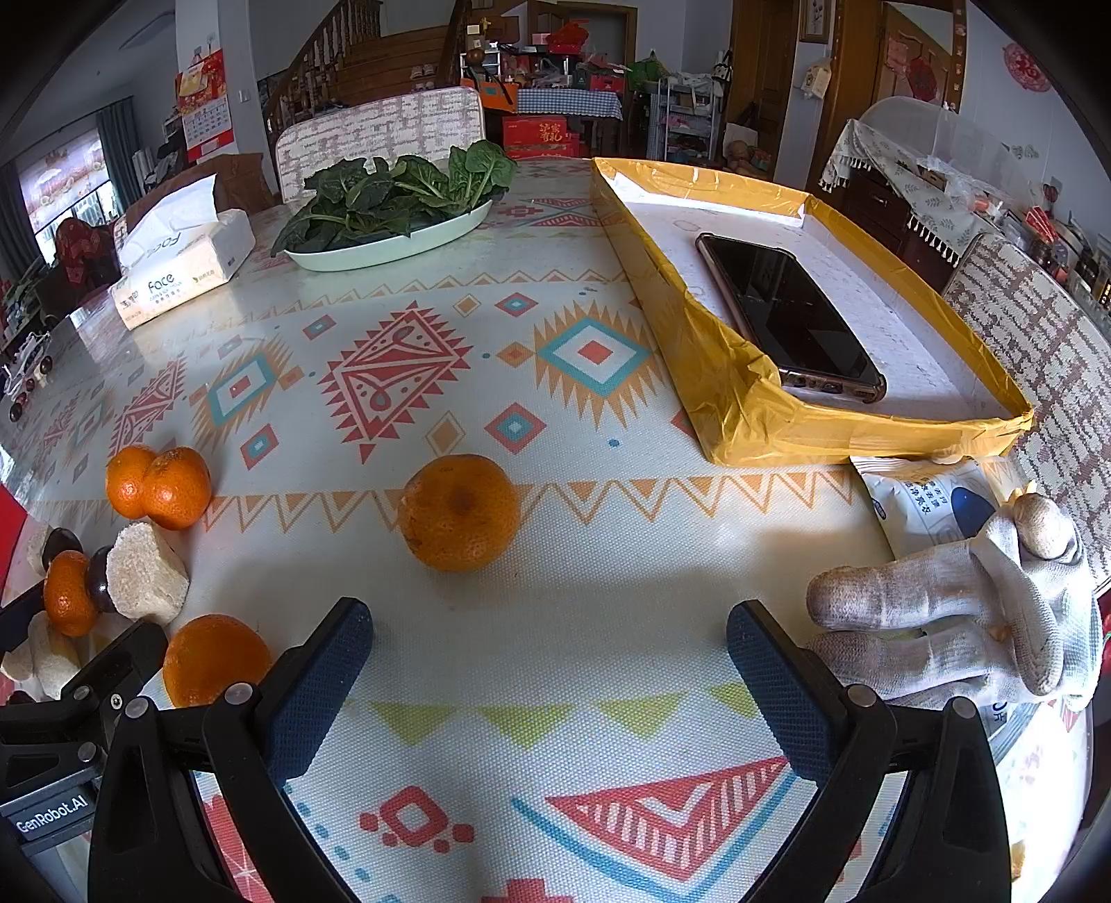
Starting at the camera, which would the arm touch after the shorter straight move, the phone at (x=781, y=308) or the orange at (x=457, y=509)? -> the orange
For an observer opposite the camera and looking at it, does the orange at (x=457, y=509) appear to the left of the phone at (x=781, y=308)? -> no
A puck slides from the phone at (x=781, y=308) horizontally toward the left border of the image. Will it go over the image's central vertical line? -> yes
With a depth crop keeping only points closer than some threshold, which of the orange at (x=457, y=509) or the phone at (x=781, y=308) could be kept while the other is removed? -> the orange
